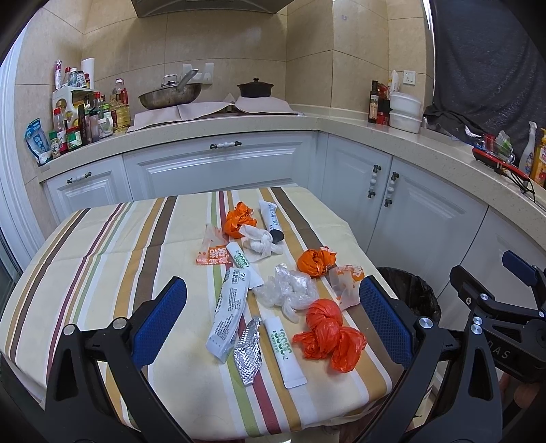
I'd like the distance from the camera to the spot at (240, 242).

around 0.363 metres

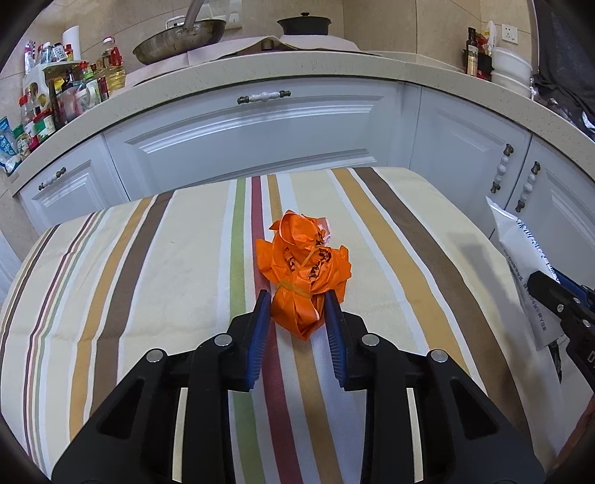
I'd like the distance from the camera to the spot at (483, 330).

around 0.122 metres

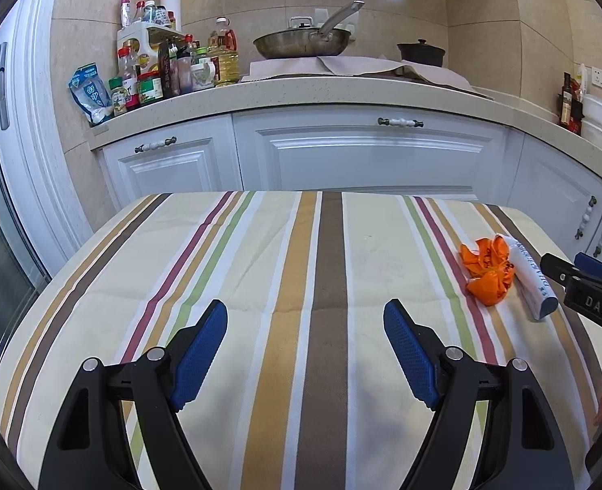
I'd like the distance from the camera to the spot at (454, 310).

around 0.187 metres

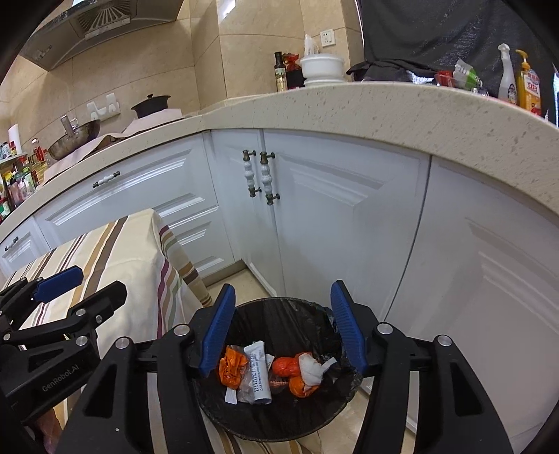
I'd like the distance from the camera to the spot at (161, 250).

around 0.334 metres

